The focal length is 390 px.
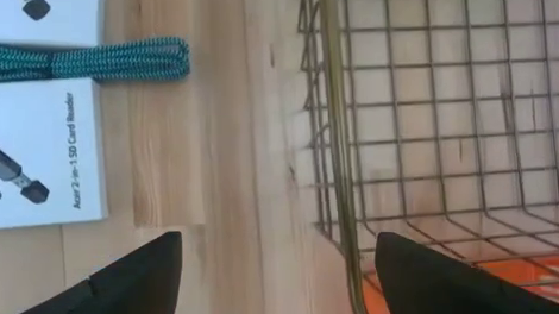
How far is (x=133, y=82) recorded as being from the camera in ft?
0.77

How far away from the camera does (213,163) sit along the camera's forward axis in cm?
24.0

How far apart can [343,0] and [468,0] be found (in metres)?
0.09

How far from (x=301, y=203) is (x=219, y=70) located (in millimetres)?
100

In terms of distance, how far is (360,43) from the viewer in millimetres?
264

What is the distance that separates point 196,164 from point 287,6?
0.390 ft

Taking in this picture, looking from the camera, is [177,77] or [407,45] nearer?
[177,77]

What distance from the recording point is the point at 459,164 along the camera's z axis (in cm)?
27.1

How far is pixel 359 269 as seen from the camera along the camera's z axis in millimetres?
128

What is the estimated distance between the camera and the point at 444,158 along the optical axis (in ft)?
0.88

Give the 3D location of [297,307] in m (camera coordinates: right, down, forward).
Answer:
(0.012, 0.096, 0.242)

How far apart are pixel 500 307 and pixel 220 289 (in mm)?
193

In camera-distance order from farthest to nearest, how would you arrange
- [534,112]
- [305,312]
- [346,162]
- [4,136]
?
[534,112]
[305,312]
[4,136]
[346,162]

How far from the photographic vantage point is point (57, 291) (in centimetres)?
21.7

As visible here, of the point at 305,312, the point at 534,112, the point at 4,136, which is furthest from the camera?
the point at 534,112

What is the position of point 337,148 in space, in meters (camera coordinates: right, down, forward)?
(0.019, -0.003, 0.130)

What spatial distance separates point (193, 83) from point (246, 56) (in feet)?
0.13

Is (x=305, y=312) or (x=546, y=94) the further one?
(x=546, y=94)

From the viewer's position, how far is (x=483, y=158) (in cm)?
27.4

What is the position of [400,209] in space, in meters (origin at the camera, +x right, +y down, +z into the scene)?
(0.079, 0.035, 0.260)

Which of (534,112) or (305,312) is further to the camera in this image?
(534,112)

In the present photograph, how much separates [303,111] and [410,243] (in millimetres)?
165

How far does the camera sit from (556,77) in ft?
0.95
